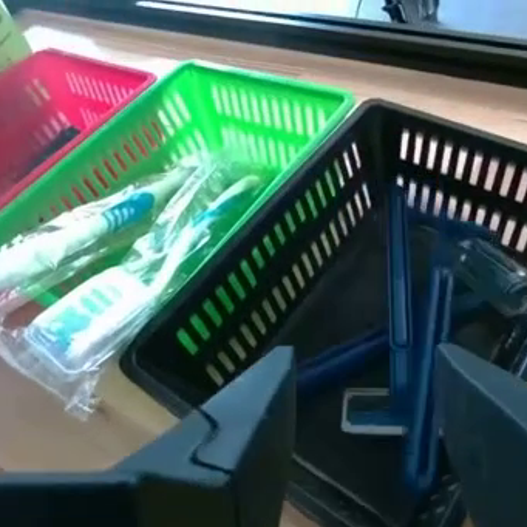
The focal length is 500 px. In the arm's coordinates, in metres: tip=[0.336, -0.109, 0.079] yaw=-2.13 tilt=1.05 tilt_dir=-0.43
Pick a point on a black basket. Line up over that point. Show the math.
Black basket: pixel (439, 309)
Spot straight below the gripper: (408, 469)
Gap right in the picture ≈ 0.018 m
Gap up in the picture ≈ 0.062 m
Picture right, in the arm's axes = (cos(yaw), sin(yaw)) = (cos(-2.13), sin(-2.13)) = (-0.531, -0.848)
Picture up, in the arm's axes = (-sin(yaw), cos(yaw)) = (0.848, -0.531)
Move = gap right · picture right + gap up · picture up = 0.018 · (-0.531, -0.848) + 0.062 · (0.848, -0.531) = (0.043, -0.048) m
New position = tip + move = (0.336, -0.109) + (0.043, -0.048) = (0.379, -0.157) m
Distance to move = √(0.043² + (-0.048)²) = 0.064 m
Lined up to begin with (within 0.02 m)? 0.064 ≥ 0.02, so no
